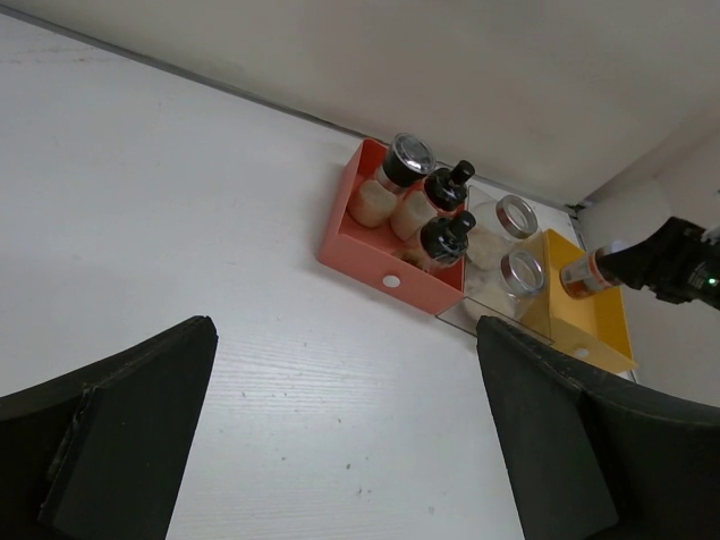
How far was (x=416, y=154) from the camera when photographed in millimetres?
537

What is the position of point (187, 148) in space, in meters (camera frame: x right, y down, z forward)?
(-0.210, -0.148, 0.540)

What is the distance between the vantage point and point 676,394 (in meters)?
0.76

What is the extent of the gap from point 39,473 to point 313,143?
0.63 meters

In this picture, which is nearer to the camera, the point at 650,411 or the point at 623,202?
the point at 650,411

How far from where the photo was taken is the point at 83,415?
7.8 cm

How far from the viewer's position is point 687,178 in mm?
828

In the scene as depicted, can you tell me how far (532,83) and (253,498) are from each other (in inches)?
26.55

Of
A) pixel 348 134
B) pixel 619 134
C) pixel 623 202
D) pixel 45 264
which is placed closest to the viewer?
pixel 45 264

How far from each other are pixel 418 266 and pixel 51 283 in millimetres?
384

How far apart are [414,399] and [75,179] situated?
0.44 meters

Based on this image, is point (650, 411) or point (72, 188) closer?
point (650, 411)

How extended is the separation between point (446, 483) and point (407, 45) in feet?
1.84

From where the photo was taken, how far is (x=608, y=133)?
2.591ft

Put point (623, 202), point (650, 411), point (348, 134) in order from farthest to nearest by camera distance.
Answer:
1. point (623, 202)
2. point (348, 134)
3. point (650, 411)

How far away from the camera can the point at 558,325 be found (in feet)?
2.08

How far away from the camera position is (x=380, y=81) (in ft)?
2.14

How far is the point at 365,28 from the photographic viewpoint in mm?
580

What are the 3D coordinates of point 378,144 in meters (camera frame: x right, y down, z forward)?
(0.025, -0.175, 0.621)

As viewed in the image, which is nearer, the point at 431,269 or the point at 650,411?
the point at 650,411

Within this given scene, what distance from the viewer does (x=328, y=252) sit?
53.8cm

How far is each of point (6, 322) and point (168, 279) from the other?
5.33 inches

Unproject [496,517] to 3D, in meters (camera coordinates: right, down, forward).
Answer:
(0.157, 0.286, 0.504)
